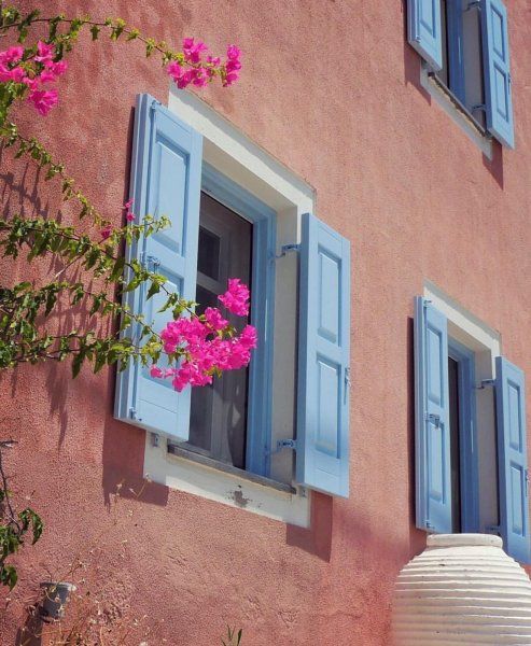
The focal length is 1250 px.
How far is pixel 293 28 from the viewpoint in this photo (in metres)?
5.59

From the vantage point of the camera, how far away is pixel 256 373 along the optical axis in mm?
5176

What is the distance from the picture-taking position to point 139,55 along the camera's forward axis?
14.9ft

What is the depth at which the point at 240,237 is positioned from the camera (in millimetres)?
5344

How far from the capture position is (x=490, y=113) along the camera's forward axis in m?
7.54

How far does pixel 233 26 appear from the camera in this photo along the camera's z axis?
517cm

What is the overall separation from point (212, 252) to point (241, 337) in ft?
5.66

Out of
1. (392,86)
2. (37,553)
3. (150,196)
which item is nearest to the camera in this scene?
(37,553)

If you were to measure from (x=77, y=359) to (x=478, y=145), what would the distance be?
4.61m

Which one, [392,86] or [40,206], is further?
[392,86]

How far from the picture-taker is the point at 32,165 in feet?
12.9

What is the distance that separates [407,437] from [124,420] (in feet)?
7.11

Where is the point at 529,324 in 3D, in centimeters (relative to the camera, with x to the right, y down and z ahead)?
(161, 1, 764)

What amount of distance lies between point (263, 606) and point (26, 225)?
6.19 ft

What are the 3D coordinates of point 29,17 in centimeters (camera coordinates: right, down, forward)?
(-64, -83, 341)

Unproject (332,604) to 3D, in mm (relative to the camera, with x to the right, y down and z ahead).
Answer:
(270, 1141, 5074)

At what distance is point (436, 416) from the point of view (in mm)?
6043

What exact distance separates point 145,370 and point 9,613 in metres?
0.94

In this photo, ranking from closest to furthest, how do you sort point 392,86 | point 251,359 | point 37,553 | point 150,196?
point 37,553
point 150,196
point 251,359
point 392,86

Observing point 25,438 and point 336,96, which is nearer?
point 25,438

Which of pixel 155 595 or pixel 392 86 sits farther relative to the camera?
pixel 392 86

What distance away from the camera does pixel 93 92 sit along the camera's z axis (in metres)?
4.29

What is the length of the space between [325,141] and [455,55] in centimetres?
250
